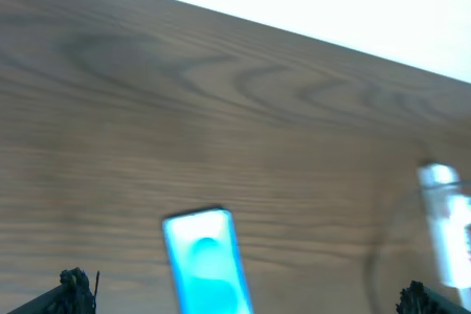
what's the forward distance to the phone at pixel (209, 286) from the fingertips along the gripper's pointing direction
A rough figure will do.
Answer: ~0.21 meters.
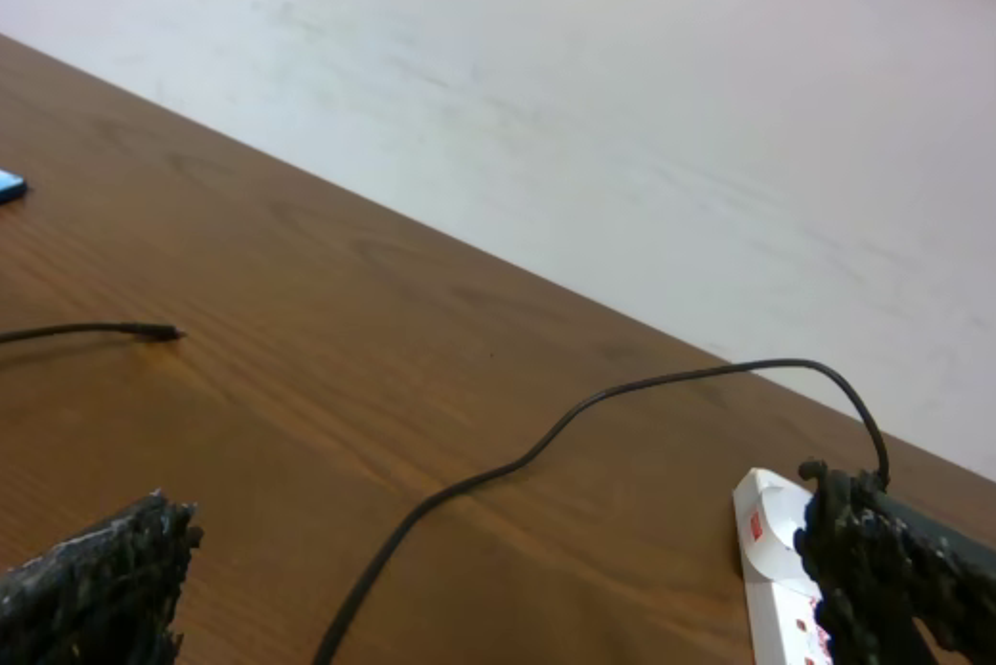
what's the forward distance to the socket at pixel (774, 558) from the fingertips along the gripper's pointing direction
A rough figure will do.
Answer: ~0.17 meters.
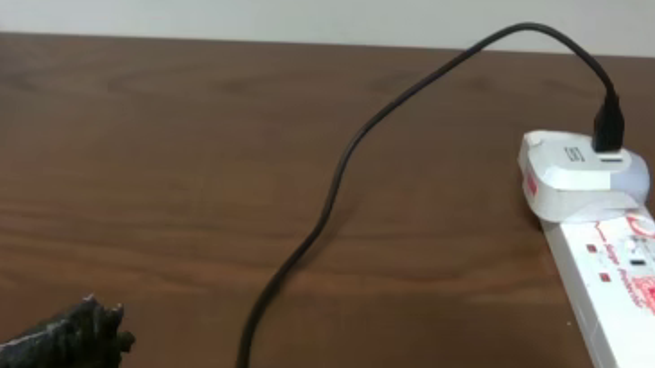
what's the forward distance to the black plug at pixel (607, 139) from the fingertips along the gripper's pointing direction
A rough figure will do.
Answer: ~0.24 meters.
